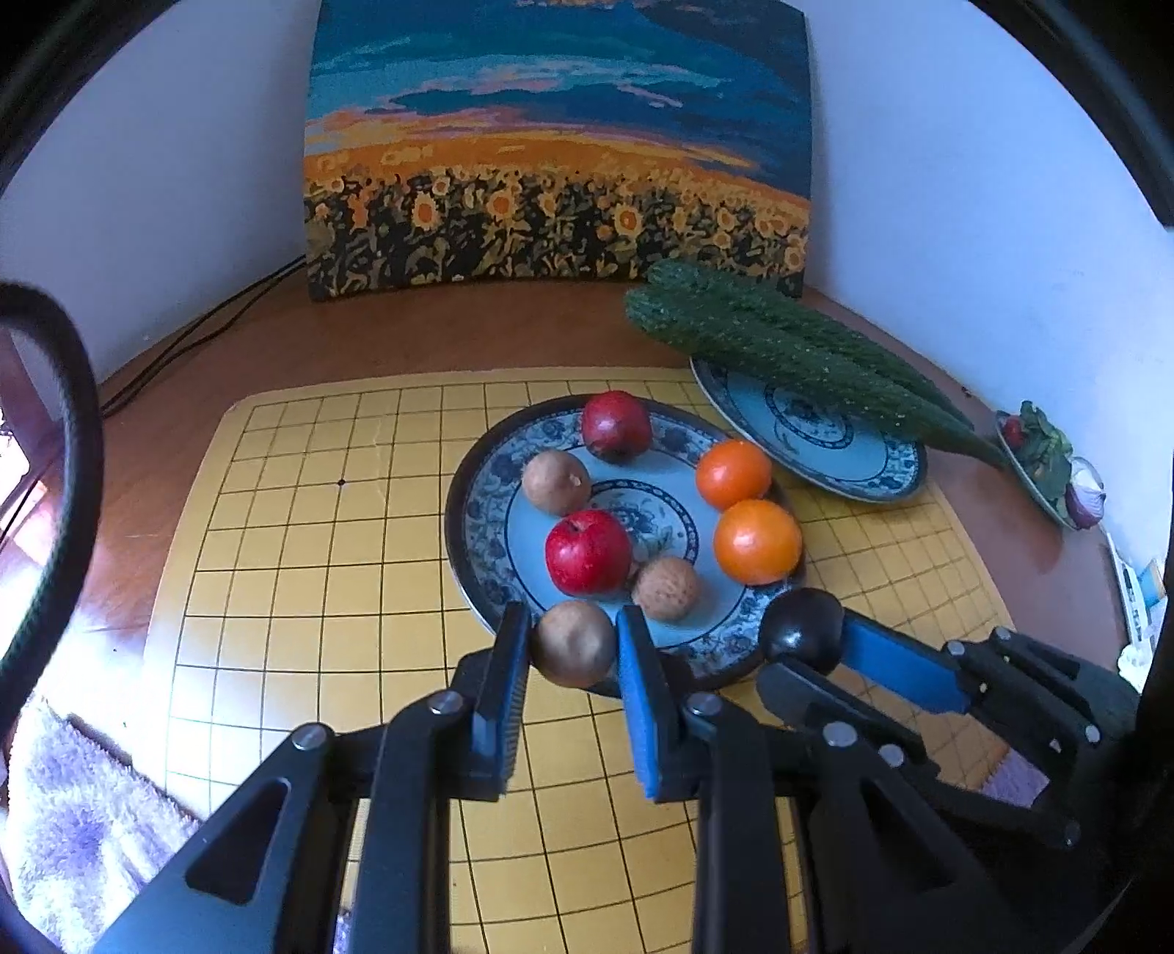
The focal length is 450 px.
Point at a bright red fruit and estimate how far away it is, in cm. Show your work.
Pixel: (588, 548)
Endpoints: (545, 556), (631, 549)
Size in pixels = √((631 − 545)² + (556 − 549)²) = 86 px
Physical size ≈ 2.9 cm
Depth = focal length × physical size ÷ size in pixels = 450 × 2.9 ÷ 86 = 15.2 cm
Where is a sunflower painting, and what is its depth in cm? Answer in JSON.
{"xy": [478, 137], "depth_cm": 26.6}
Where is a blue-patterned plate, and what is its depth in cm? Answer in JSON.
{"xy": [833, 452], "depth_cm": 23.4}
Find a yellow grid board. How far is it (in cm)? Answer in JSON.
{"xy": [307, 597], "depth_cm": 15.0}
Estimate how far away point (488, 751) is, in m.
0.070
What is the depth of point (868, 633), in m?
0.111
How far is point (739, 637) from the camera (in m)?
0.152
